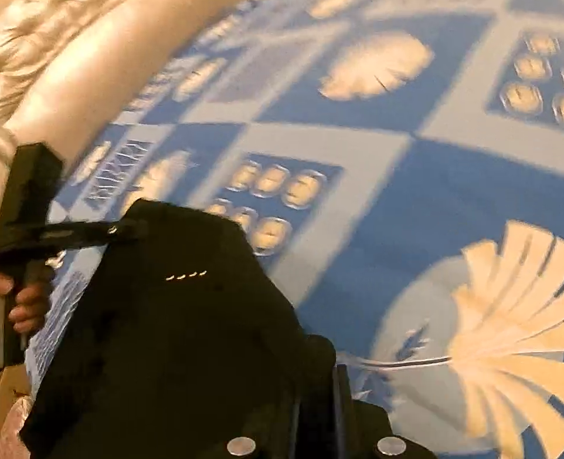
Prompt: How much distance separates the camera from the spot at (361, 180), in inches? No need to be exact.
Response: around 11 in

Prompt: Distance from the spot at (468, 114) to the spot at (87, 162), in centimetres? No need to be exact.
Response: around 85 cm

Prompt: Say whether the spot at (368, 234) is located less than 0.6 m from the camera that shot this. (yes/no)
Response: yes

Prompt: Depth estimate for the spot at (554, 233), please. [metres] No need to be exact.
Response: around 0.17 m

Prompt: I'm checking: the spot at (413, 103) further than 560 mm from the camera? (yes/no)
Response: no

